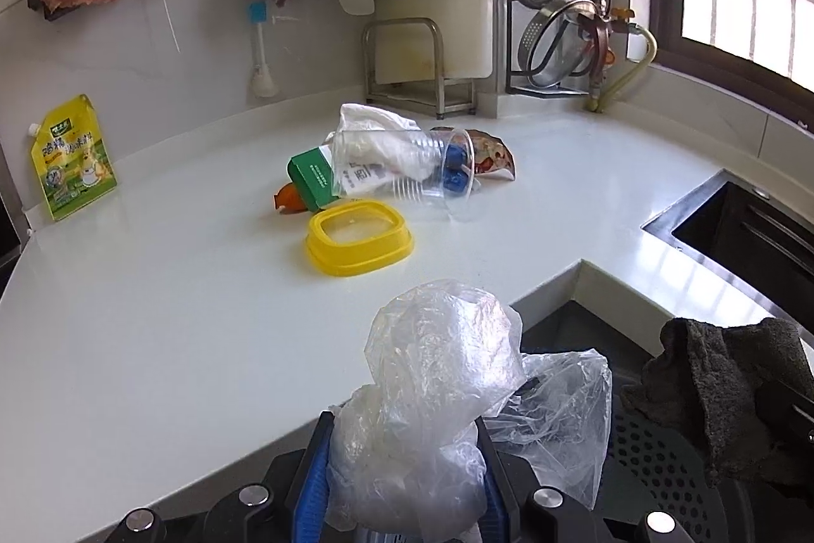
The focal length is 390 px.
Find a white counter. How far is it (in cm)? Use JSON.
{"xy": [147, 313], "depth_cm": 23.0}
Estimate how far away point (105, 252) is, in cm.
30.8
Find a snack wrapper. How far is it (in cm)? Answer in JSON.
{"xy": [493, 154], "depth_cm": 33.6}
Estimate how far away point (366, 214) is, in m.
0.277
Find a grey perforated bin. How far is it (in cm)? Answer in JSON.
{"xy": [654, 471], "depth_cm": 26.0}
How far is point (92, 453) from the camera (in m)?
0.149
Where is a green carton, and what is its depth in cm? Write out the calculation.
Position in the image: (311, 176)
Edges: (296, 189), (332, 169)
Size in the image = sqrt((332 - 296)^2 + (189 - 169)^2) = 41 px
True size: about 3.2 cm
Depth = focal length * true size / size in the image = 390 * 3.2 / 41 = 30.4 cm
